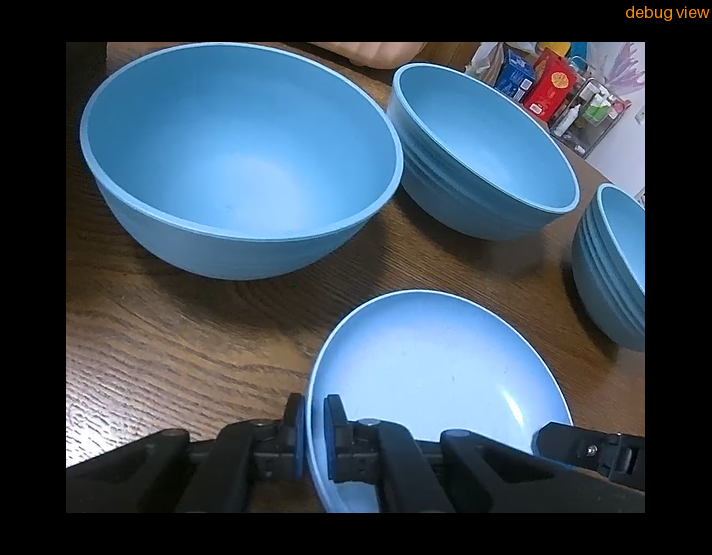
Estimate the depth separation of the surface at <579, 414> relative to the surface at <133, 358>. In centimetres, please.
8.0 centimetres
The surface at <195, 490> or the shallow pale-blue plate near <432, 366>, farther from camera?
The shallow pale-blue plate near <432, 366>
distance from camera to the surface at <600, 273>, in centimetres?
25.3 centimetres
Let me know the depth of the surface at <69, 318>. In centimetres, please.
15.6 centimetres
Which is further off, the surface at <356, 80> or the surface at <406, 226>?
The surface at <356, 80>
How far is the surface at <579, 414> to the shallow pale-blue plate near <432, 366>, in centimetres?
13.6 centimetres
